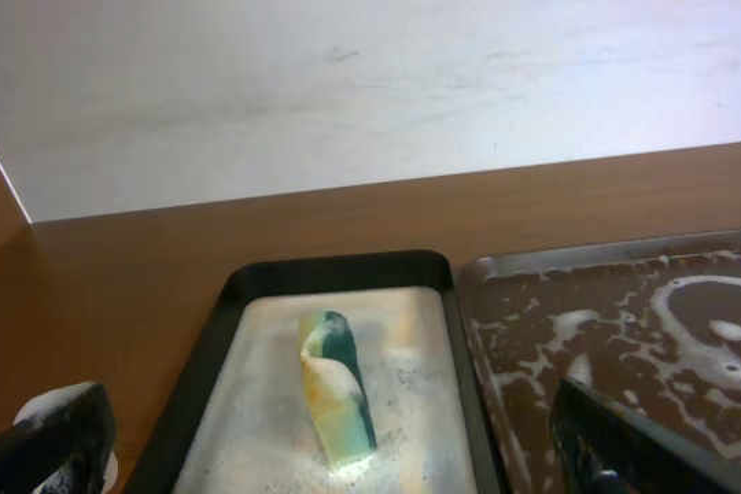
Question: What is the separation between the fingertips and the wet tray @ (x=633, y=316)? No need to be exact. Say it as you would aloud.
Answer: three hundred twenty-two millimetres

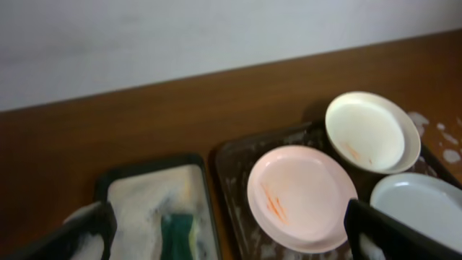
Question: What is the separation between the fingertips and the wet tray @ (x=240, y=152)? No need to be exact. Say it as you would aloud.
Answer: three hundred seventy-eight millimetres

